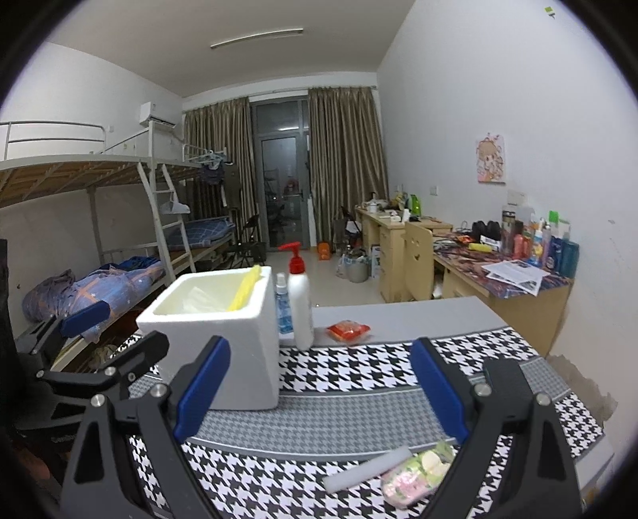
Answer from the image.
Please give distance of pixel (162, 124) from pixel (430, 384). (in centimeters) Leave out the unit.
407.2

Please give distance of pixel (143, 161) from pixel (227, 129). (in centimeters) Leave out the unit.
235.7

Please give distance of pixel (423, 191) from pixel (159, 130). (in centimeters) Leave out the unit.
382.2

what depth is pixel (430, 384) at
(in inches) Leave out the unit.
3.4

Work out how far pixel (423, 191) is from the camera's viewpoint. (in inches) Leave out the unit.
90.9

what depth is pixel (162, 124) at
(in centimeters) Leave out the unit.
255.3

